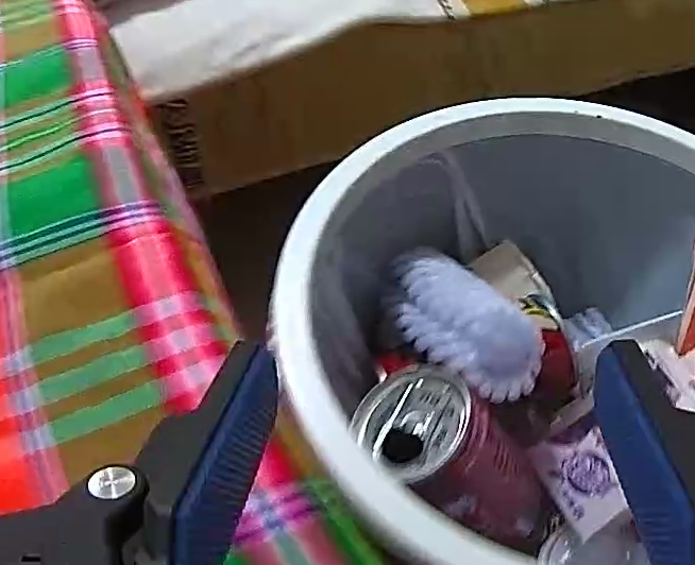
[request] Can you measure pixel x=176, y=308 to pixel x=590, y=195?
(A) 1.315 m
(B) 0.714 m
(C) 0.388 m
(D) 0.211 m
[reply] (D) 0.211 m
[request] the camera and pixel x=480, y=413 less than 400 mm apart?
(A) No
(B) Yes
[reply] (B) Yes
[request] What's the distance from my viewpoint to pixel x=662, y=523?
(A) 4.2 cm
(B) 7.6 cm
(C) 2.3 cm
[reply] (B) 7.6 cm
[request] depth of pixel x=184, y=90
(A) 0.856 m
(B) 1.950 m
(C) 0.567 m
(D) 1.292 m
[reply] (C) 0.567 m
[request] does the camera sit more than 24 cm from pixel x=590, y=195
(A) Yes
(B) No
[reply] (A) Yes
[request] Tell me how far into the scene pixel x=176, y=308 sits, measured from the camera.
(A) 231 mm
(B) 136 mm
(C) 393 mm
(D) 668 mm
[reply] (A) 231 mm
